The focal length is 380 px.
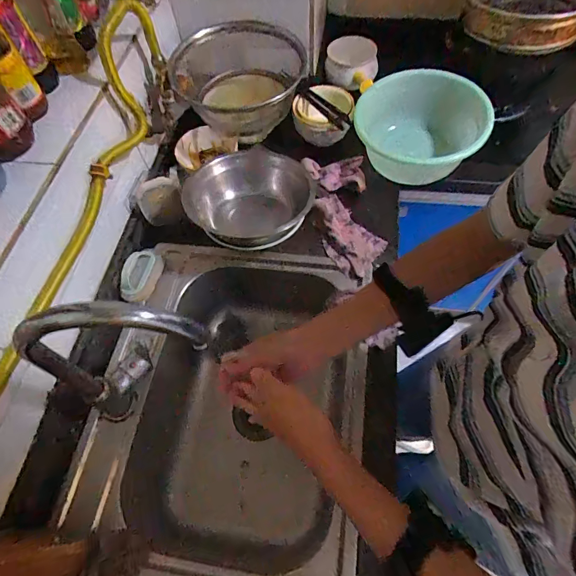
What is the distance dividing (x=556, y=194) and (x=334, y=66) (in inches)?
31.45

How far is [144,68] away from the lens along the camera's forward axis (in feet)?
2.35

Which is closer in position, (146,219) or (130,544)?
(130,544)

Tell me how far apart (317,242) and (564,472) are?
52.2 cm

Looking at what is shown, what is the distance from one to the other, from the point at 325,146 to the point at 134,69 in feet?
1.34

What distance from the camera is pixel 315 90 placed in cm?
81.8

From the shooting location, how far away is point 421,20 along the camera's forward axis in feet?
2.95

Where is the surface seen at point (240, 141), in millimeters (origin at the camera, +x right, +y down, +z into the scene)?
(-105, -323, 832)

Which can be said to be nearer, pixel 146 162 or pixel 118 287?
pixel 118 287

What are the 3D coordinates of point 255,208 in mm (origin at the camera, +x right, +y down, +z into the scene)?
(-63, -157, 741)

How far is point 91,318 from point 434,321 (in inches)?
14.77

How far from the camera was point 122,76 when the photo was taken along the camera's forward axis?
700mm

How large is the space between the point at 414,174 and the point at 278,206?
0.988ft

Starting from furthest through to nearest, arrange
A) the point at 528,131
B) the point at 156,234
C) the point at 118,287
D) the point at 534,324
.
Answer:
the point at 528,131 → the point at 156,234 → the point at 118,287 → the point at 534,324

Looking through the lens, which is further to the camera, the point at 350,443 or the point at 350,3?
the point at 350,3

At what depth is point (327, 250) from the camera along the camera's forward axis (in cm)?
71.7

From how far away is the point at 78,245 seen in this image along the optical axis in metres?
0.59

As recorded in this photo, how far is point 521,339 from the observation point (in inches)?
13.06

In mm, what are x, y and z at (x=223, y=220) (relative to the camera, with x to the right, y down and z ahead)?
(-126, -132, 737)

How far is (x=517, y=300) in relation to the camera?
1.128 feet

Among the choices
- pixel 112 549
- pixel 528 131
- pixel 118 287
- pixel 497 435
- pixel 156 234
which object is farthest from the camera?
pixel 528 131

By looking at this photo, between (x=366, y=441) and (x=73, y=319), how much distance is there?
0.44 metres

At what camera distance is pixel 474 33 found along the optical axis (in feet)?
2.26
